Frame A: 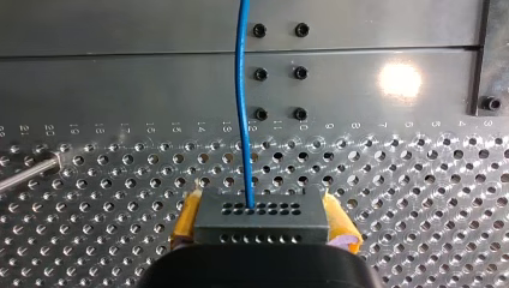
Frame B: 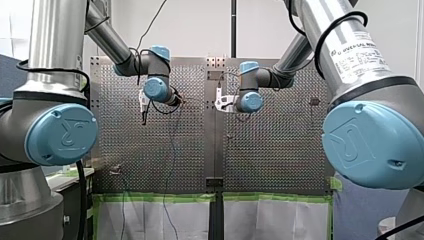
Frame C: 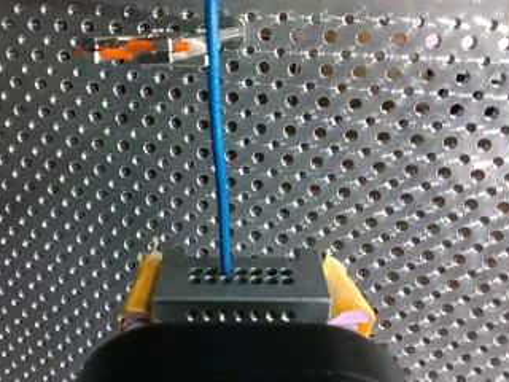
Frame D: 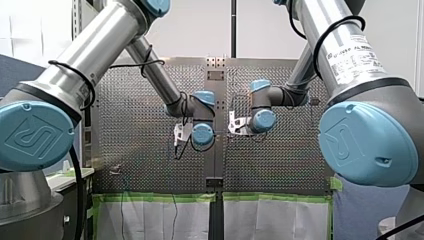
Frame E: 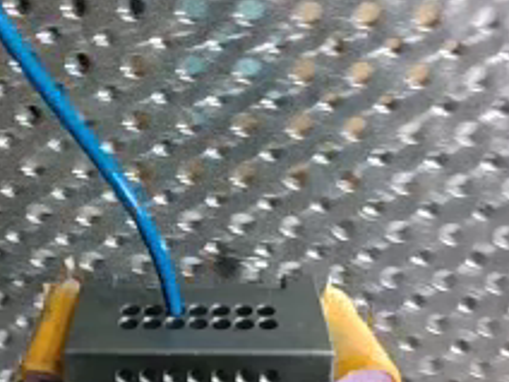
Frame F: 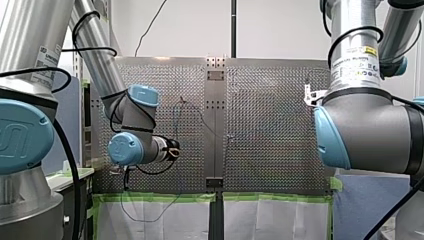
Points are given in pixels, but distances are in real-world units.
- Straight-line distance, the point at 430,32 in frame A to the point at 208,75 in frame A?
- 165 millimeters
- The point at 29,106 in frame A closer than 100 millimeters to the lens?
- No
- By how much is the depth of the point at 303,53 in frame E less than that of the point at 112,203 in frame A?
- 40 millimeters
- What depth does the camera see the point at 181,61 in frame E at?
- 260 millimeters
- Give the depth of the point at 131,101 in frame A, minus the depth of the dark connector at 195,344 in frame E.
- 168 millimeters
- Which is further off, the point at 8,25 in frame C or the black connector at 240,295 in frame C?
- The point at 8,25 in frame C
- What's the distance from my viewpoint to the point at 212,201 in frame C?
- 349 millimeters
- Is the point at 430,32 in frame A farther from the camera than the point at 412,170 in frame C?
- No
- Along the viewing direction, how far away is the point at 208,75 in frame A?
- 273 millimeters
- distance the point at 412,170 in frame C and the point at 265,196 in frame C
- 100 millimeters
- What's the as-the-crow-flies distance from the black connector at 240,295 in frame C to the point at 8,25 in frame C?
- 312 millimeters
